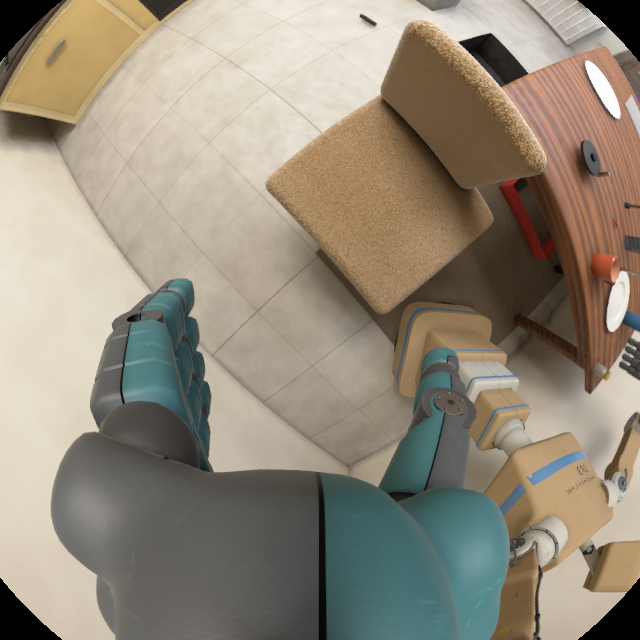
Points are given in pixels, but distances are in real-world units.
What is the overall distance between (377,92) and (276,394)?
1.896m

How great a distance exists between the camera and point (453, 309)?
1.174 metres

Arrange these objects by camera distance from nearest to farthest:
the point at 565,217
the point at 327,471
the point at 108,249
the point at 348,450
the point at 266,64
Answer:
the point at 565,217
the point at 266,64
the point at 108,249
the point at 327,471
the point at 348,450

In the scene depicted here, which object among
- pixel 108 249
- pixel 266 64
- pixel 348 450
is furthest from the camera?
pixel 348 450

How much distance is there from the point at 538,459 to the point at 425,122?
96.1 cm

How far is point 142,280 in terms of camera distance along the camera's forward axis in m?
1.284

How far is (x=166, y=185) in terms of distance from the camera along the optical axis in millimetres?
1088

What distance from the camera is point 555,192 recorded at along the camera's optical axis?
1.291ft

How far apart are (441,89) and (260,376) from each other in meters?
1.575

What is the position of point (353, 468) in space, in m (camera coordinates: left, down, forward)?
(-0.268, 1.188, 1.725)

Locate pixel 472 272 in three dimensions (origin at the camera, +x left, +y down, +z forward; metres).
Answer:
(-0.873, -0.272, 1.216)

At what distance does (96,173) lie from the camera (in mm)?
1012

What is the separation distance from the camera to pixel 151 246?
3.974ft

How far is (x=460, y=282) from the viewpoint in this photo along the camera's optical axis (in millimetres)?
1239

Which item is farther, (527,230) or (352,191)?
(527,230)

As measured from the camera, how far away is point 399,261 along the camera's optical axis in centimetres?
74.0

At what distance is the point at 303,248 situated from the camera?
1217 mm

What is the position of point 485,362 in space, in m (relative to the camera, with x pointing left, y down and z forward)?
(-0.704, 0.181, 0.881)

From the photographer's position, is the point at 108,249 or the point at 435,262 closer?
the point at 435,262

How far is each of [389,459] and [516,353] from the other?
1207 mm

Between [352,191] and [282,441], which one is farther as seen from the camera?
[282,441]

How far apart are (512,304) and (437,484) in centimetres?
171.3

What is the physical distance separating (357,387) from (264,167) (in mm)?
1367
